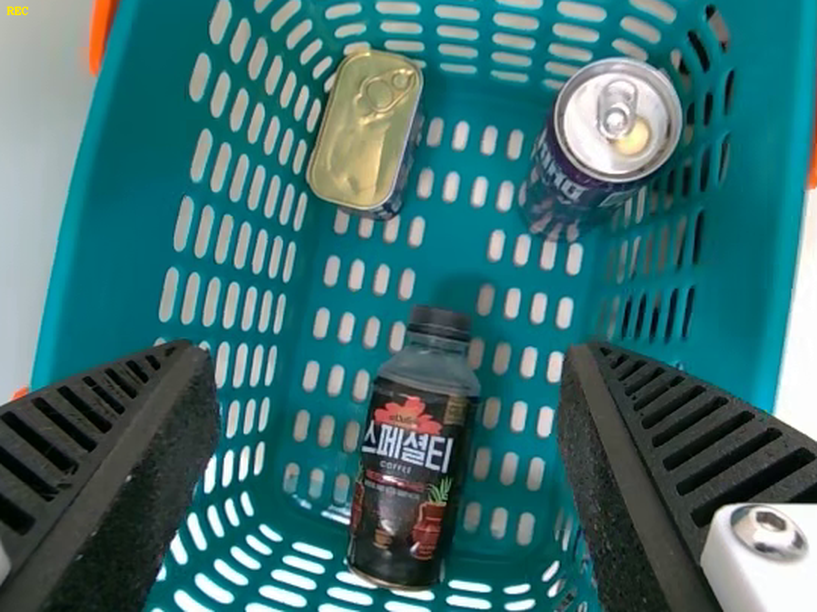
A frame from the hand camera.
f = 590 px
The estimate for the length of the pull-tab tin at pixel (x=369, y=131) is 10 centimeters.
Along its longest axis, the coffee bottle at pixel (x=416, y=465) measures 16 centimeters.
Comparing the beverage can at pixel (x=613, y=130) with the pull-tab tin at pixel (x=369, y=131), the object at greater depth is the pull-tab tin.
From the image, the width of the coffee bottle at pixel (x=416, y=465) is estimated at 6 centimeters.
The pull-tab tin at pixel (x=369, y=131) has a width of 6 centimeters.
